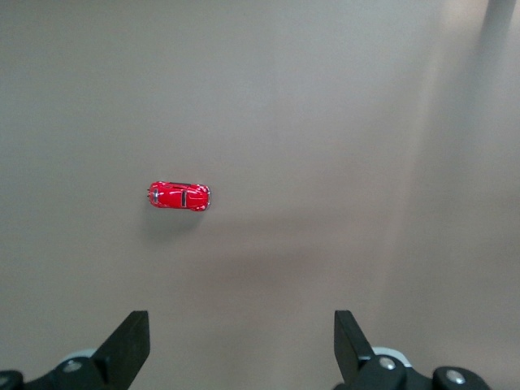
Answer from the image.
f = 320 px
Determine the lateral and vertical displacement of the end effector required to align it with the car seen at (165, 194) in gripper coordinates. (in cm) It's 15.6 cm to the left and 3.6 cm up.
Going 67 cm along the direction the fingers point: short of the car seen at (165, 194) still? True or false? false
